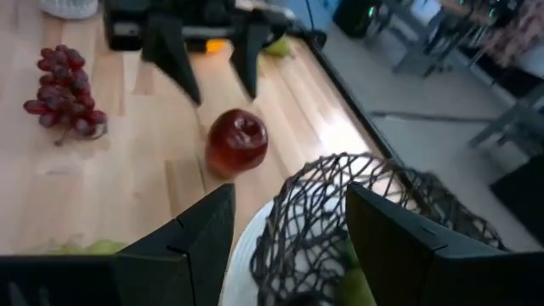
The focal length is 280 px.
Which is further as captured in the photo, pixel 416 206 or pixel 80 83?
pixel 416 206

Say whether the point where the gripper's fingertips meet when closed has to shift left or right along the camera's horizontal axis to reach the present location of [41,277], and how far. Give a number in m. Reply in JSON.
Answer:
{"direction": "left", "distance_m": 0.039}

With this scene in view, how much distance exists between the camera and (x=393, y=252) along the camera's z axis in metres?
0.072

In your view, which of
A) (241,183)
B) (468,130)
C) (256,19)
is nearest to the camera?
(256,19)

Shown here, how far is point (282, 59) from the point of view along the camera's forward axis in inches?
25.72

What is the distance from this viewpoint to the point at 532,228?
1.995m

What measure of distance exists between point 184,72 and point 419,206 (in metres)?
0.433

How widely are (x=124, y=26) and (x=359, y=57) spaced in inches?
126.08

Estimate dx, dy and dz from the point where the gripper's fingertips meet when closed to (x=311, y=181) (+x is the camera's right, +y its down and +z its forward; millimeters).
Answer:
(35, 16, 201)

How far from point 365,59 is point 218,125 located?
3166 millimetres

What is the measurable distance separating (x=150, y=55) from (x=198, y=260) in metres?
0.249

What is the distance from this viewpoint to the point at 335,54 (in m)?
2.905

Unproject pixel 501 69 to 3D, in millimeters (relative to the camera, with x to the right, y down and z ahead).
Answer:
(3062, -1075, 3623)

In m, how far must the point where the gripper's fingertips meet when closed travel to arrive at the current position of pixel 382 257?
0.040

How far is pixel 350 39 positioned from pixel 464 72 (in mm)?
2079

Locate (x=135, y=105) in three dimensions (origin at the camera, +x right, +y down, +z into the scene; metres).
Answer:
(-0.195, -0.065, 0.398)

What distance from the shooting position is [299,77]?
0.624 meters

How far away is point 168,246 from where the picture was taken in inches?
2.38

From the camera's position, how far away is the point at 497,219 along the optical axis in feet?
6.452

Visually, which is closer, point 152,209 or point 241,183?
point 152,209

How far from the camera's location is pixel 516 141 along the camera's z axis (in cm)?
254.6

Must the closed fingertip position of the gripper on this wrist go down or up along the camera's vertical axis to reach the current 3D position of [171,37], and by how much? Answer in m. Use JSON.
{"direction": "up", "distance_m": 0.117}

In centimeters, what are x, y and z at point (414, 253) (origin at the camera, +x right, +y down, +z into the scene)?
(3.3, 2.4, 6.4)

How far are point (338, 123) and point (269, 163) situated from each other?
0.210 metres

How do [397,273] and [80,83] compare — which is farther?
[80,83]

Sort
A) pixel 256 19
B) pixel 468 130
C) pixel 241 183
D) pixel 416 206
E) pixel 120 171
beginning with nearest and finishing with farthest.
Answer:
1. pixel 256 19
2. pixel 120 171
3. pixel 241 183
4. pixel 416 206
5. pixel 468 130

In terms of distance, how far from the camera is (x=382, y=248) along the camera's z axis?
0.256 feet
